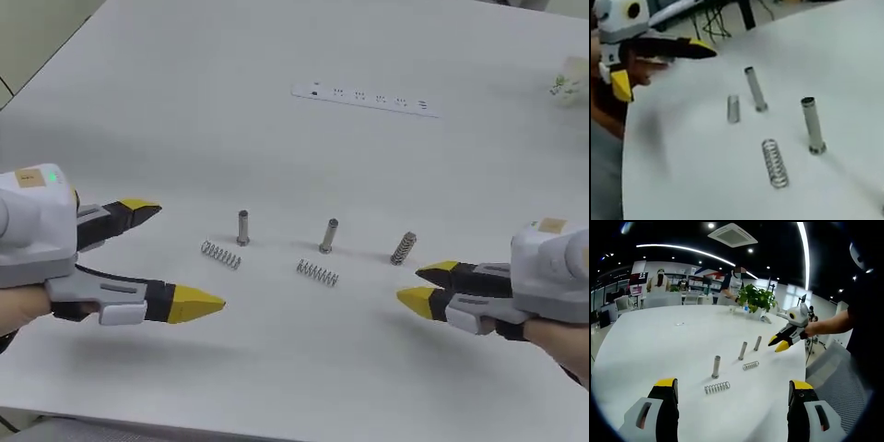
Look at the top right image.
Along the viewing direction, how far away is point column 645, row 97?
20.9 in
How much depth separates point column 759, row 206 from point column 684, row 190?
1.9 in
delta depth point column 679, row 124 vs point column 759, row 178?
5.7 in
Let me know the depth of point column 779, row 2.
190.7 in
